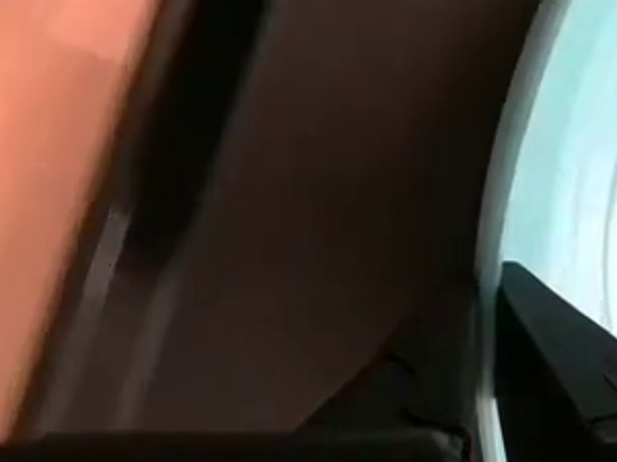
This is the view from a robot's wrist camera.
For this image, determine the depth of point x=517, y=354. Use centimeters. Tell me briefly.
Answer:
The camera is separated from point x=517, y=354 by 7.8 centimeters.
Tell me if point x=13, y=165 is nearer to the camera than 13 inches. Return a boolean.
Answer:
true
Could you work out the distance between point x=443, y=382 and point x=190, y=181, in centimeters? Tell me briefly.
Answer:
Point x=443, y=382 and point x=190, y=181 sit about 12.4 centimeters from each other.
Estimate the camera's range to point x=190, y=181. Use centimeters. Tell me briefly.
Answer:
Point x=190, y=181 is at a depth of 17.9 centimeters.
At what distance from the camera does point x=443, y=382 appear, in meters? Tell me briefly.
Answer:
Relative to the camera, point x=443, y=382 sits at a depth of 0.066 meters.
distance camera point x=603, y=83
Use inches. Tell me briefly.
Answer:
In camera coordinates, point x=603, y=83 has a depth of 4.3 inches.
